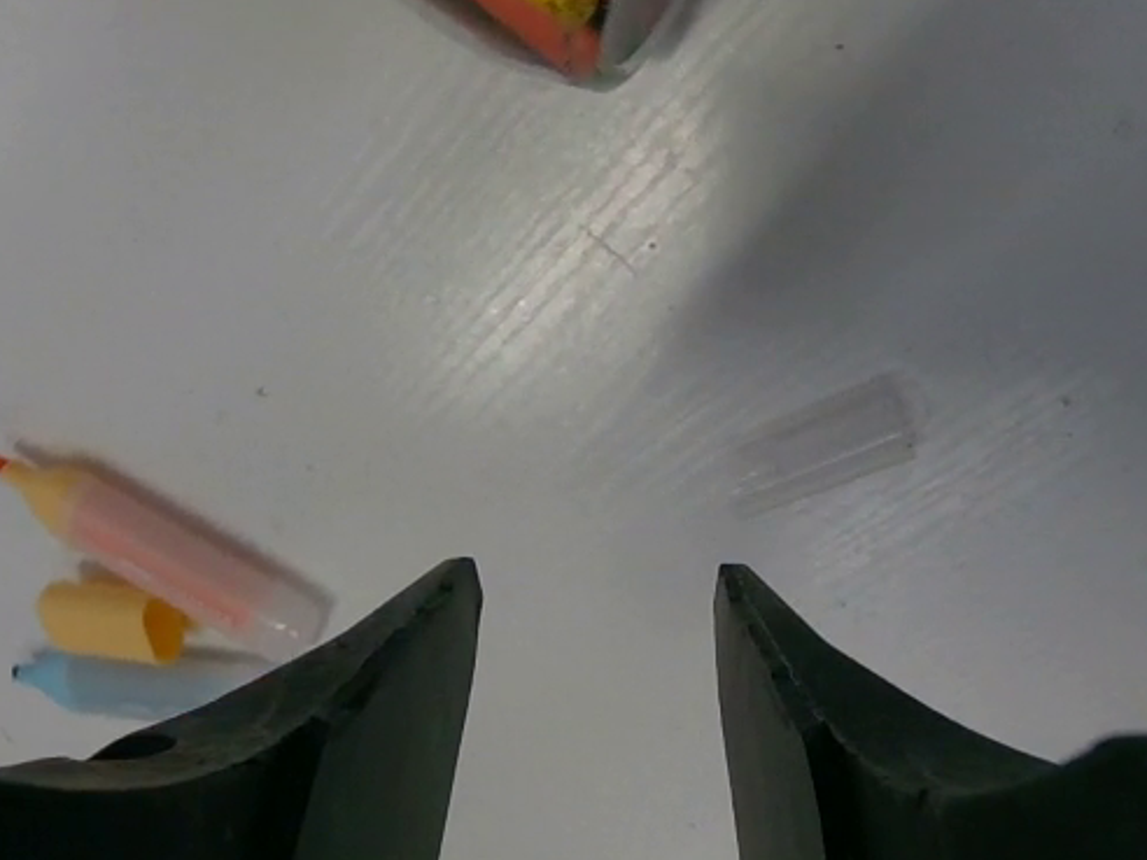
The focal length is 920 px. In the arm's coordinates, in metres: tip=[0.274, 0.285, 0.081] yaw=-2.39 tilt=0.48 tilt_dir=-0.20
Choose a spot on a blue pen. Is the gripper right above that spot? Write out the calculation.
Blue pen: at (87, 686)
Where the gripper would land: (690, 424)
Offset right in the picture: about -0.185 m
Offset up in the picture: about -0.106 m
Picture right, in the arm's axes = (cos(yaw), sin(yaw)) = (cos(-2.39), sin(-2.39)) = (-0.731, -0.683)
Picture up, in the arm's axes = (-sin(yaw), cos(yaw)) = (0.683, -0.731)
Move = offset right * picture right + offset up * picture up = -0.185 * (-0.731, -0.683) + (-0.106) * (0.683, -0.731) = (0.063, 0.204) m
New position = tip + move = (0.274, 0.285) + (0.063, 0.204) = (0.337, 0.489) m
Length of the move = sqrt(0.063^2 + 0.204^2) = 0.214 m
Lined up (within 0.02 m)? 0.214 >= 0.02, so no
